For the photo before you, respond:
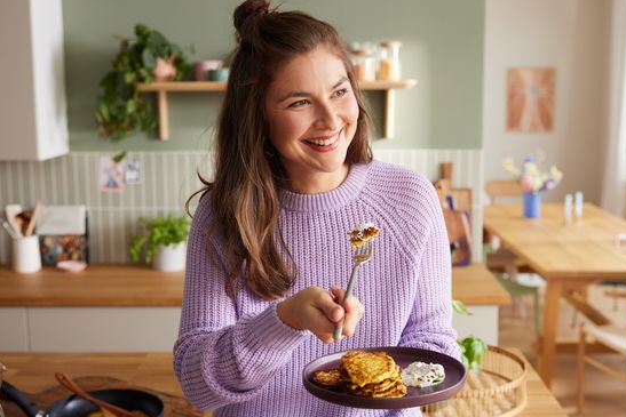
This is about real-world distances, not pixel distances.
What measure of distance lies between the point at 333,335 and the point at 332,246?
1.13 feet

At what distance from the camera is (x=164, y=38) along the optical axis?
3.10 metres

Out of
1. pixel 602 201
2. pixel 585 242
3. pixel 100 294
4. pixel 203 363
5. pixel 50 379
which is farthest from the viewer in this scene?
pixel 602 201

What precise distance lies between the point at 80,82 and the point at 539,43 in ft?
14.8

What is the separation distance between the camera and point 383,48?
309 centimetres

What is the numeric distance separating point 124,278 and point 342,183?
1.87 m

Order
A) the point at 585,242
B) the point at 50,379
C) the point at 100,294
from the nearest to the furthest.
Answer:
the point at 50,379, the point at 100,294, the point at 585,242

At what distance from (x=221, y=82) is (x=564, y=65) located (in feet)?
14.5

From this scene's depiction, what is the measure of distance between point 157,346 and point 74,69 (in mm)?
1229

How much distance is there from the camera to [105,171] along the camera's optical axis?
3.29 m

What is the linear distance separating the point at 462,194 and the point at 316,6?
996 mm

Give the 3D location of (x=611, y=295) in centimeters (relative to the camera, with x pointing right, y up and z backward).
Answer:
(132, -38, -339)

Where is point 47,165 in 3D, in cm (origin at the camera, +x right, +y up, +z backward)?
(-114, 19, -328)

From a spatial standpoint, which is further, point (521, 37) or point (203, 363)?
point (521, 37)

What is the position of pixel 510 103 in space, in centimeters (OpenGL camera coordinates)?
(173, 92, -667)

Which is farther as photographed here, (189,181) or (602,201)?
(602,201)

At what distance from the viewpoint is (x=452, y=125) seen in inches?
126

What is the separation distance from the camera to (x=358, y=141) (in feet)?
4.80

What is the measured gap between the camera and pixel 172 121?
3.25 m

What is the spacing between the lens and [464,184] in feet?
10.7

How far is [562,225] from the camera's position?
452 centimetres

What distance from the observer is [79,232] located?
10.7 ft

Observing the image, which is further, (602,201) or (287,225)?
(602,201)
